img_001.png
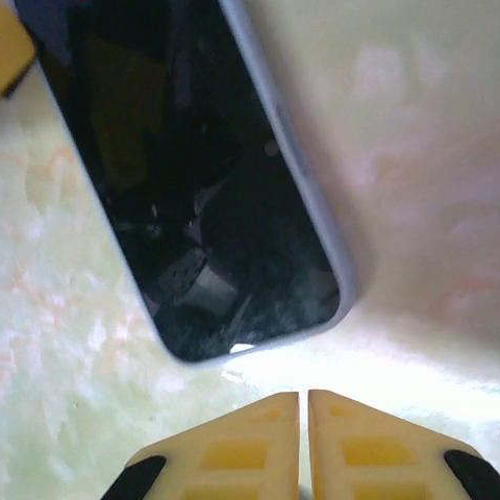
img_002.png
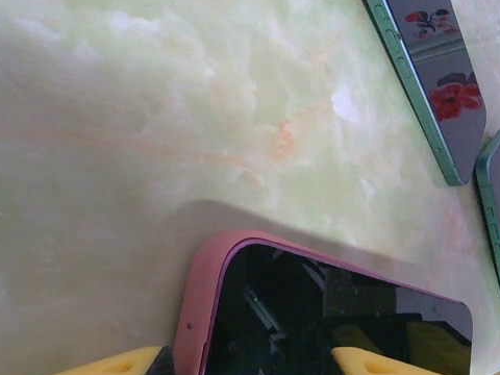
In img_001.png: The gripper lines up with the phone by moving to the left.
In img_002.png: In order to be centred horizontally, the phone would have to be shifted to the left.
